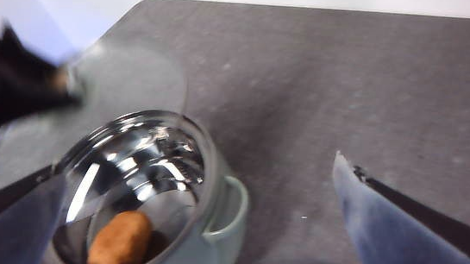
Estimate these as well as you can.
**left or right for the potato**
Left.

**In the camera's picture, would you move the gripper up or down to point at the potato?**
Down.

